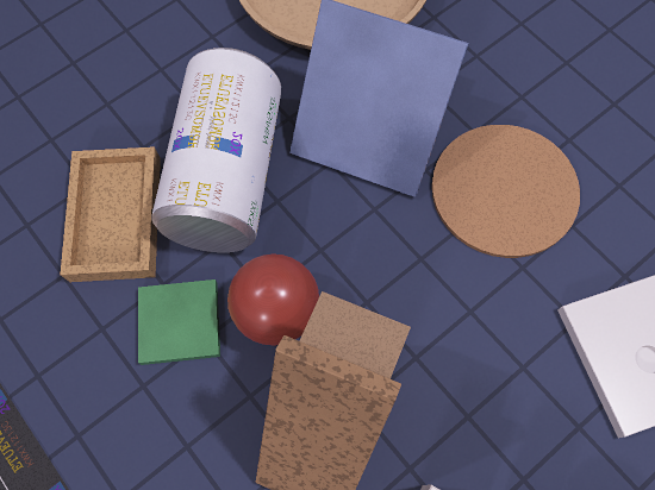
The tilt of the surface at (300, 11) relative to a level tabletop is 0 deg.
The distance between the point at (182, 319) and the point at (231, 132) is 124 mm.
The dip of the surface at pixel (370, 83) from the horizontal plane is 50 deg.
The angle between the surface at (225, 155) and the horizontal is 23 deg.
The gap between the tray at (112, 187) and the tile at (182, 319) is 8 mm.
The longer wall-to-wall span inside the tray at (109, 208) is 81 mm.
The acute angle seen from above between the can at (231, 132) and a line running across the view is 83 deg.
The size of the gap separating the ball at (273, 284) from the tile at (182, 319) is 17 mm.
